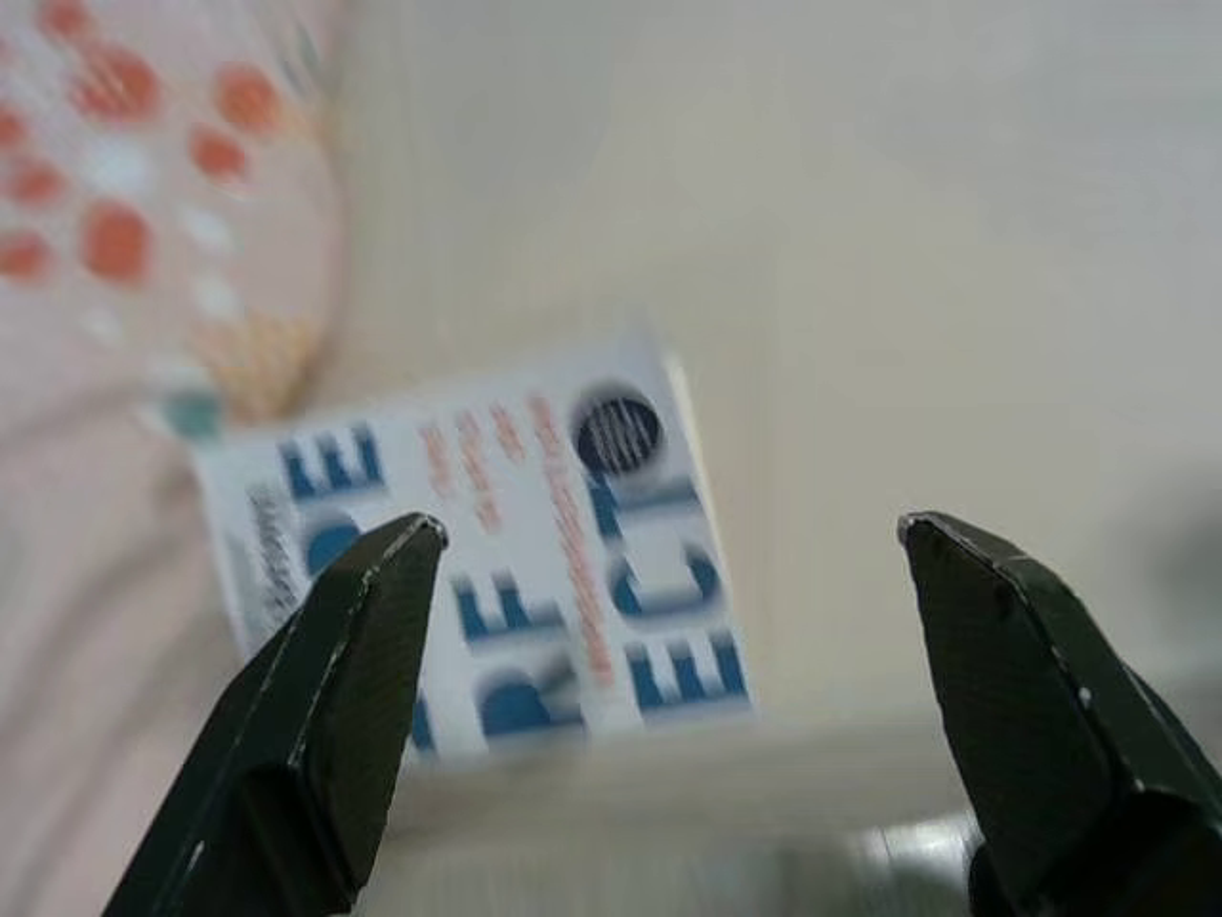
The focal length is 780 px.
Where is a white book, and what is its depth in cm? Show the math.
Pixel: (487, 554)
Edges: (431, 387), (507, 736)
Size in pixels = √((507 − 431)² + (736 − 387)²) = 357 px
Actual size ≈ 13.8 cm
Depth = focal length × actual size ÷ size in pixels = 780 × 13.8 ÷ 357 = 30.2 cm
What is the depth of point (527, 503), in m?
0.295
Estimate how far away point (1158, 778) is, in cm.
6.2
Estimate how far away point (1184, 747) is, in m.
0.065
